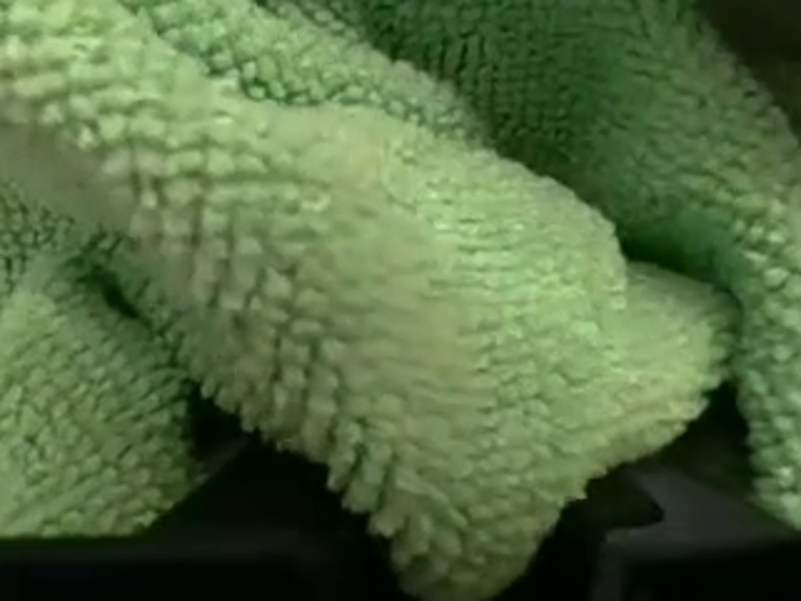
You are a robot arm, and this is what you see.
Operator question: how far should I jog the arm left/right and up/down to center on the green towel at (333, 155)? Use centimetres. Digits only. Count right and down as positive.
(-1.2, -3.6)
